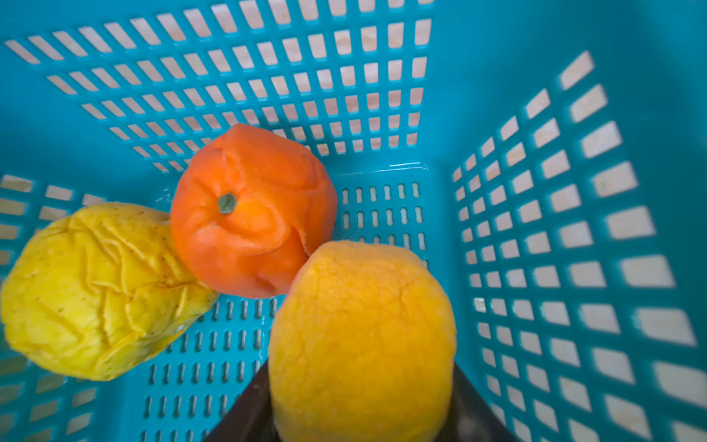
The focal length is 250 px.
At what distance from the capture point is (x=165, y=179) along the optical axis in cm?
16.2

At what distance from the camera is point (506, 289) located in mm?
104

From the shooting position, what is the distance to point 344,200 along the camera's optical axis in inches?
6.32

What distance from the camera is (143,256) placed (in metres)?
0.105

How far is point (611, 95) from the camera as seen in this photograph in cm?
6.2

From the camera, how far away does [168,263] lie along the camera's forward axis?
0.366 ft

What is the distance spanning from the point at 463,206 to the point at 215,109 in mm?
135

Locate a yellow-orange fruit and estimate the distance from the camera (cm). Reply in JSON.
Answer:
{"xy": [363, 325], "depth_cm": 6.5}

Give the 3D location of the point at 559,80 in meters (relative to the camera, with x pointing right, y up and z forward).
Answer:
(0.062, 0.037, 0.076)

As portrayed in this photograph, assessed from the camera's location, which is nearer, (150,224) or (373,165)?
(150,224)

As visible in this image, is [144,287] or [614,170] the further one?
[144,287]

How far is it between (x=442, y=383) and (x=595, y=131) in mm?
75

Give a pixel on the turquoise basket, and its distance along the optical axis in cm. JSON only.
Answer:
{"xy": [630, 96], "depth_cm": 5.8}

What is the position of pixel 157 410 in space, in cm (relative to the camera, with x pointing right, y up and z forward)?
(-11.3, -10.5, 13.9)

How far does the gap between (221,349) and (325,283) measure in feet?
0.385

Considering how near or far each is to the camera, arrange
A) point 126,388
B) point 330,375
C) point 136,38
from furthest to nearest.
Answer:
point 126,388 → point 136,38 → point 330,375

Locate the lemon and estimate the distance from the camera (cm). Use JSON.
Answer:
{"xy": [96, 291], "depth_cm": 9.4}

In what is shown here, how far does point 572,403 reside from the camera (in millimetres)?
78

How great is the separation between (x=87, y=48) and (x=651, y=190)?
0.601 ft

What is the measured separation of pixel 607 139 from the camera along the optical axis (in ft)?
0.209
